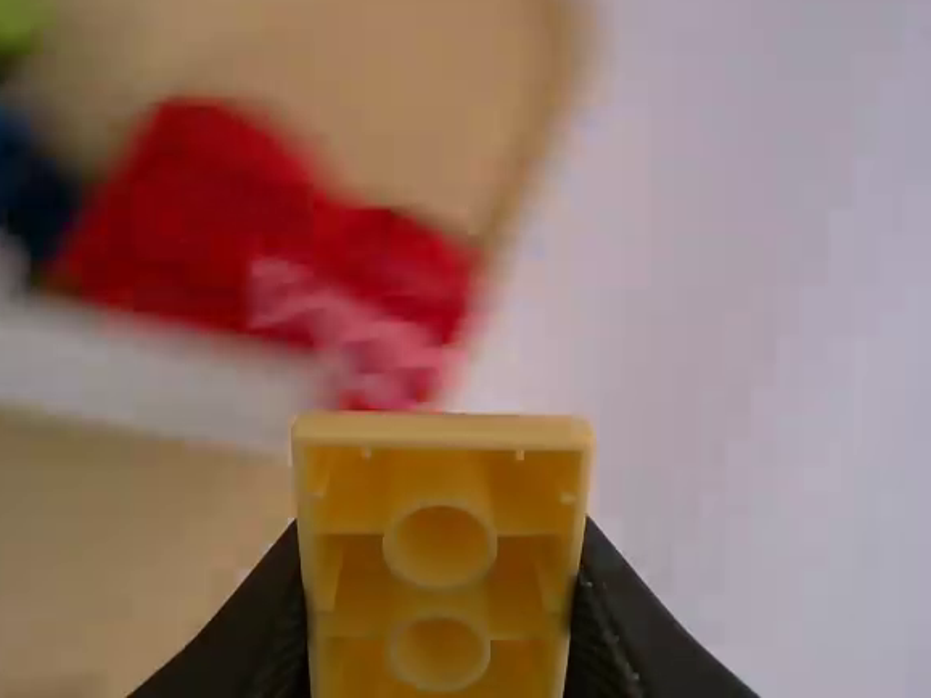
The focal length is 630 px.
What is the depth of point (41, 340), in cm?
15.0
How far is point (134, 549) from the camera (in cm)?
16.2
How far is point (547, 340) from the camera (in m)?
0.203
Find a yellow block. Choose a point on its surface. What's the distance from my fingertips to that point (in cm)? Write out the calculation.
Where the fingertips would meet: at (433, 546), depth ≈ 9.5 cm
Yellow block: at (444, 554), depth ≈ 7.7 cm
Forward = object depth − fingertip depth = 7.7 − 9.5 = -1.8 cm
Right of the fingertips ≈ 0.1 cm
Down from the fingertips ≈ -0.5 cm
Straight-line distance = √(forward² + right² + down²) = √((-1.8)² + 0.1² + (-0.5)²) = 1.9 cm
